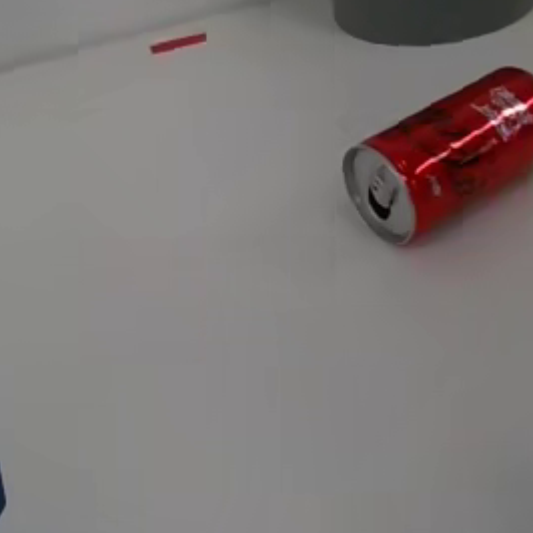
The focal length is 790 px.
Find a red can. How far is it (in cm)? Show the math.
Position in the image: (407, 181)
Edges: (427, 106), (480, 196)
Size in the image = √((480 - 427)² + (196 - 106)²) = 104 px
Physical size ≈ 5.0 cm
Distance = focal length × physical size / size in the image = 790 × 5.0 / 104 = 38.0 cm
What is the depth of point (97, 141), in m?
0.529
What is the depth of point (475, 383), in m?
0.311
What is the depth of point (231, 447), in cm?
30.7
